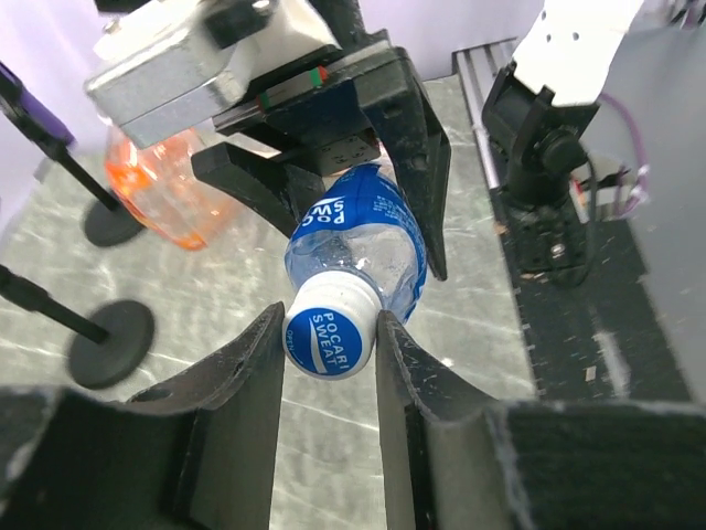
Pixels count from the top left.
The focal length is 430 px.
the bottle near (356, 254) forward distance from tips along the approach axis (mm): 25
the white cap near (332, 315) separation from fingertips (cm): 2
